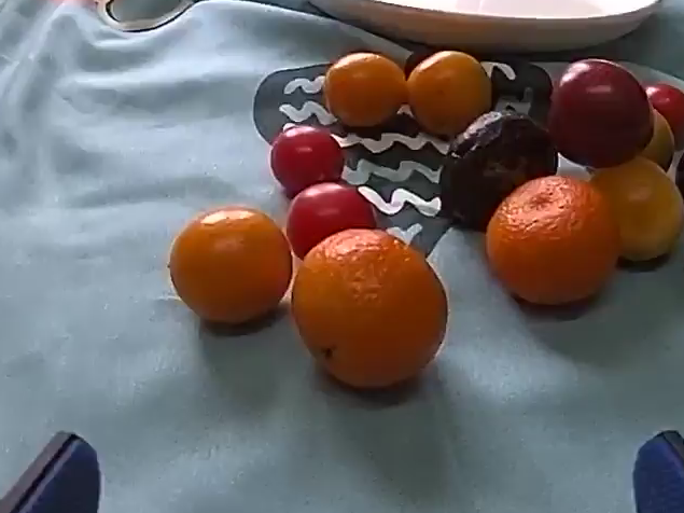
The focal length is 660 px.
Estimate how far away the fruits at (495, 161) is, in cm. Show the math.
True span ≈ 4.6 cm
Opposite edges: (442, 204), (541, 126)
Span in pixels = sqrt((541 - 442)^2 + (204 - 126)^2) = 126 px
Depth = focal length * true span / span in pixels = 660 * 4.6 / 126 = 24.1 cm
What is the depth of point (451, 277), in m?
0.23
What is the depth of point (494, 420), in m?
0.18
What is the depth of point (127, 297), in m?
0.22
